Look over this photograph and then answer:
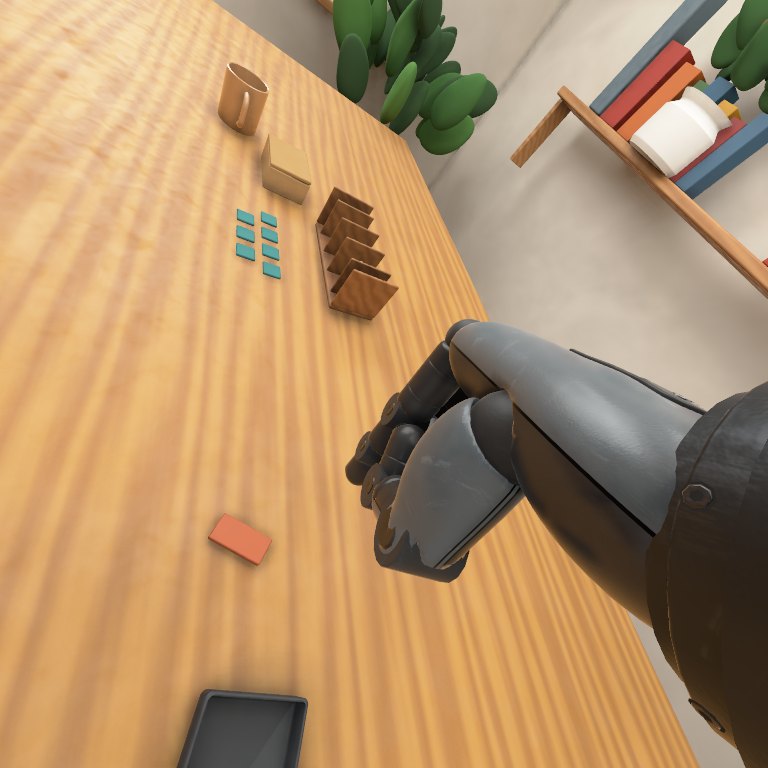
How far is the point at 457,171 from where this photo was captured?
2.667 meters

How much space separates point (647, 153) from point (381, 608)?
1744 mm

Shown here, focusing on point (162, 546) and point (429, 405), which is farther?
point (162, 546)

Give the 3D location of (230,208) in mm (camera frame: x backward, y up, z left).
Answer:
(-635, 330, 288)

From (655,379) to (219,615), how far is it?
68.80 inches

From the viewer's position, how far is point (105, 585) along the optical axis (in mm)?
287

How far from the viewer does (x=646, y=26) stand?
1679 mm

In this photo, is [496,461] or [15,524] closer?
[496,461]

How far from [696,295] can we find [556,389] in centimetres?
183.0

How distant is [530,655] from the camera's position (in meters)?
0.495

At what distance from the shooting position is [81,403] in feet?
1.131

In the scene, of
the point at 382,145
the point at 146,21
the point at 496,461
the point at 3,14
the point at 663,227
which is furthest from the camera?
the point at 663,227

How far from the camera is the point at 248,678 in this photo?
0.308m

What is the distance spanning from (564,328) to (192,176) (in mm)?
1761

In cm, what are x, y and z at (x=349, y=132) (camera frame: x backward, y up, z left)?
(-123.4, 91.8, 12.6)

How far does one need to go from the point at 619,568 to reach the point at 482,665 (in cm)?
52.4

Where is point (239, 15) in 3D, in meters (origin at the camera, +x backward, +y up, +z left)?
(-1.857, 2.024, 0.794)

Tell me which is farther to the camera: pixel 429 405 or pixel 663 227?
pixel 663 227

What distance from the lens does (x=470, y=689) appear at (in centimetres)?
41.9

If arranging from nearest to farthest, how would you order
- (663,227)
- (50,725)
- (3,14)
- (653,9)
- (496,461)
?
1. (496,461)
2. (50,725)
3. (3,14)
4. (663,227)
5. (653,9)

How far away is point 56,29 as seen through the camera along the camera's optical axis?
2.033 ft

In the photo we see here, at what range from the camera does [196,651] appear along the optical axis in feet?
0.978

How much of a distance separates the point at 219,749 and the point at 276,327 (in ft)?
1.560
